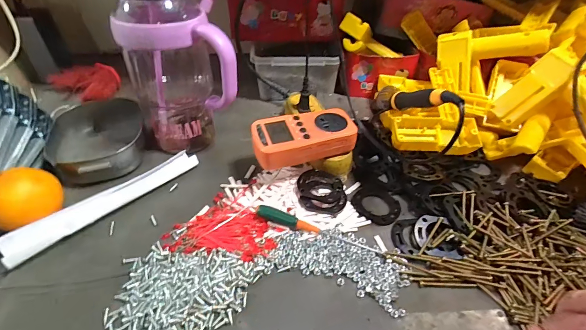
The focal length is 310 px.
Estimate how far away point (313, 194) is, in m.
0.39
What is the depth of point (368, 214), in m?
0.39
